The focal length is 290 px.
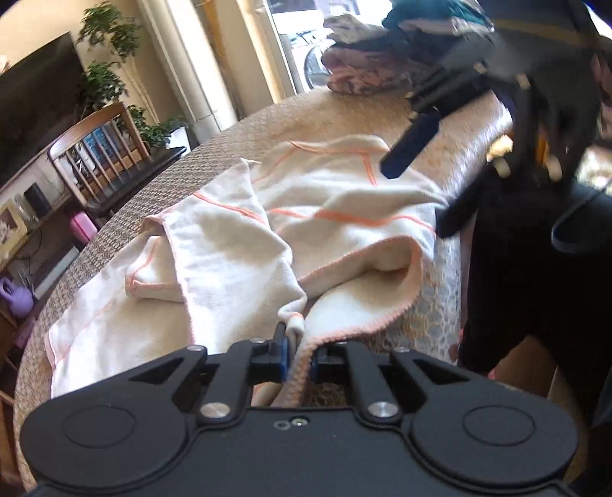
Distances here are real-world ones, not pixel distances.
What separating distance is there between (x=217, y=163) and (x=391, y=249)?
46.7 centimetres

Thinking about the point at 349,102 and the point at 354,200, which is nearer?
the point at 354,200

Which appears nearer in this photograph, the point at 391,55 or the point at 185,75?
the point at 391,55

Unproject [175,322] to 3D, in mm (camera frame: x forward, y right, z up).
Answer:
(230, -110, -52)

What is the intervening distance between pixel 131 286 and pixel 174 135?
64.95 inches

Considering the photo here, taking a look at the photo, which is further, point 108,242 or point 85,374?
point 108,242

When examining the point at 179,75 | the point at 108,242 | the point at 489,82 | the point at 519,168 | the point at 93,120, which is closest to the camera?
the point at 519,168

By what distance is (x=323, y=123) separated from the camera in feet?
1.756

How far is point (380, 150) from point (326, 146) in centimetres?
7.1

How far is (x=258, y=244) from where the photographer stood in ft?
0.785

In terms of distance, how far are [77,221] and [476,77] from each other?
1.742 meters

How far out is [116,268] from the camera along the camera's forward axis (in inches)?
12.99

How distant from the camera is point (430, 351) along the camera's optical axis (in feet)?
0.543

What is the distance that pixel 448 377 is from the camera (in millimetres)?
73

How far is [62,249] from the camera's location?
132.5 cm

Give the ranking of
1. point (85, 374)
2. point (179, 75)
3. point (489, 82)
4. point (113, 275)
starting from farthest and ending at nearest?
point (179, 75) → point (113, 275) → point (85, 374) → point (489, 82)

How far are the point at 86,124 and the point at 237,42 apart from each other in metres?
1.120

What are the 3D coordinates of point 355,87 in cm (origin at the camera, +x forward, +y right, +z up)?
(64.6, 14.4, 46.4)

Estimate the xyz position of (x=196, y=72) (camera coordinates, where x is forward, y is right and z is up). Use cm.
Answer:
(140.7, -65.3, 118.7)

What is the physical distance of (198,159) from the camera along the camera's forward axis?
60.1 cm

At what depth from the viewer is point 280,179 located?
0.340 m

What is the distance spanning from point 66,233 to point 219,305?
186.4 centimetres

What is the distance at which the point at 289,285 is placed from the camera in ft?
0.623
